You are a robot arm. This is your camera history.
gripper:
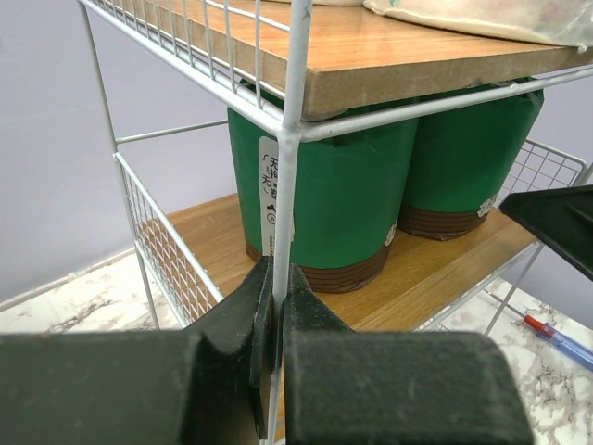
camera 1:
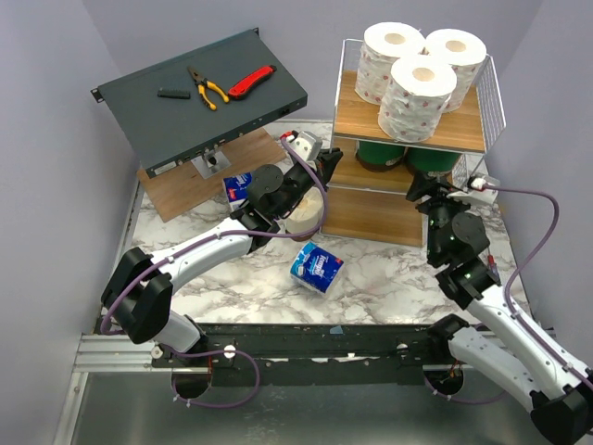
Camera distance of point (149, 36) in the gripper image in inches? 5.2in
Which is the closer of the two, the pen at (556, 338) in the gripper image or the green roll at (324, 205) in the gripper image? the green roll
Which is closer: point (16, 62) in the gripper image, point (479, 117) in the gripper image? point (479, 117) in the gripper image
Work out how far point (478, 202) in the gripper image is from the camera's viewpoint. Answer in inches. 11.2in
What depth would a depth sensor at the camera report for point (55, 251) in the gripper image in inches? 21.0in
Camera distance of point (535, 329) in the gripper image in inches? 21.6in
